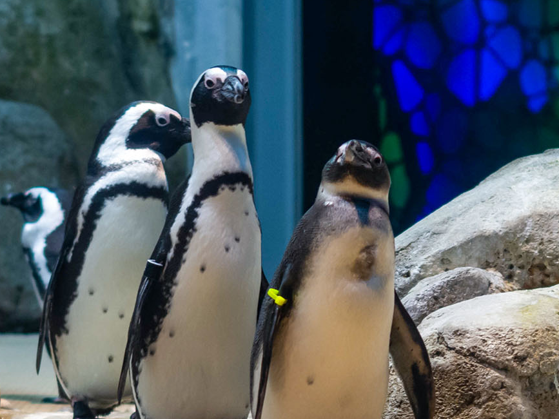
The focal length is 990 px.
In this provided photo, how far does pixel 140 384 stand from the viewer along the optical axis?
136 inches

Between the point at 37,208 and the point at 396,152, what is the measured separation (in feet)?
10.6

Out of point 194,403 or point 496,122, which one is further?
point 496,122

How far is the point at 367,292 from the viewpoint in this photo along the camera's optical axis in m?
2.96

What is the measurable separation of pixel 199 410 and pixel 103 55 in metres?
7.77

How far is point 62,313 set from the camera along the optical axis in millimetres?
4571

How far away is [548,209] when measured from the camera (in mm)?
4306

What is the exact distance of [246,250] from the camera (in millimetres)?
3414

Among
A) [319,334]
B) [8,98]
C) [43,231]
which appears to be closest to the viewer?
[319,334]

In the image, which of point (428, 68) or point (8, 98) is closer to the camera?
point (428, 68)

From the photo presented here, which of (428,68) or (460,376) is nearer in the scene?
(460,376)

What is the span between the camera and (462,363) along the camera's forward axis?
3.38m

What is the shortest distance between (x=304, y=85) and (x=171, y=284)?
5577mm

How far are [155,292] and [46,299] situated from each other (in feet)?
4.54

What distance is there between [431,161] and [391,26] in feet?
4.15

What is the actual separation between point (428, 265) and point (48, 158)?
660 centimetres

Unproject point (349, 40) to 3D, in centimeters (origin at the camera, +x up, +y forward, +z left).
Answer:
(150, 885, -62)

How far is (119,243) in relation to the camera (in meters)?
4.38

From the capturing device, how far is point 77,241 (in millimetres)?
4496

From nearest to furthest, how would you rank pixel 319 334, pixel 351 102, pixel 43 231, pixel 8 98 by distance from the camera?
pixel 319 334, pixel 43 231, pixel 351 102, pixel 8 98

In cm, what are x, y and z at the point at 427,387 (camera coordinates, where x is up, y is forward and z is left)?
(-58, 321, -48)

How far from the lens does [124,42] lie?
1077 cm

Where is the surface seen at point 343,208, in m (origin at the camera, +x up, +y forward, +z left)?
(0.00, 3.03, -0.20)
